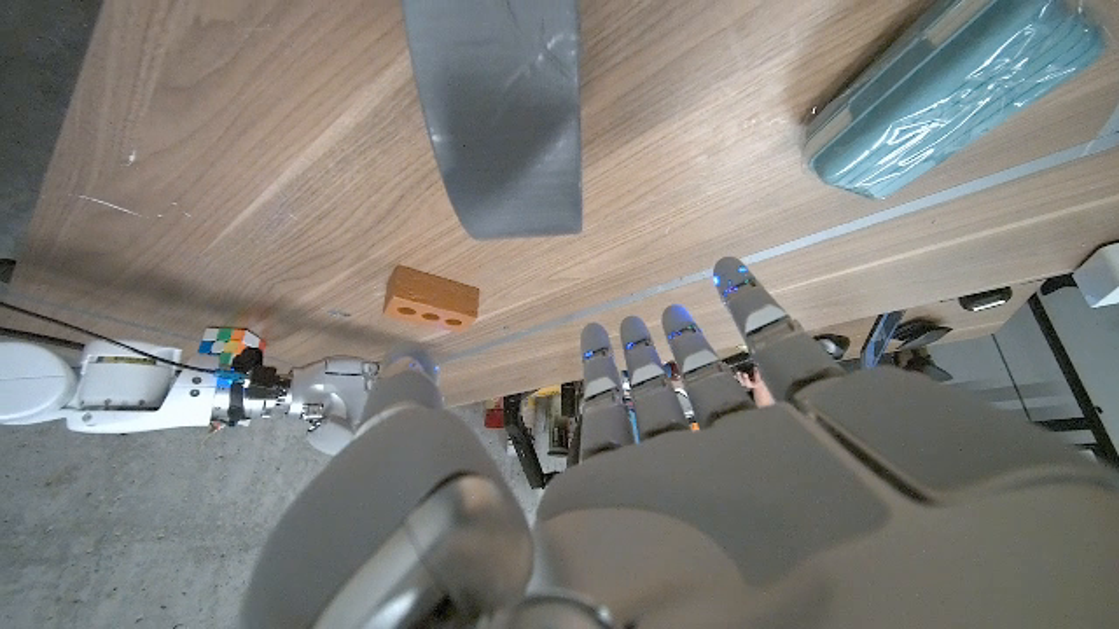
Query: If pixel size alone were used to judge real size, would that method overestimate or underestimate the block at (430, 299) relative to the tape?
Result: underestimate
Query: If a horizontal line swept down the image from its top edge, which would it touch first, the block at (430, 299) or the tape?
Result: the tape
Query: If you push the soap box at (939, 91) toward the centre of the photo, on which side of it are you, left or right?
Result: right
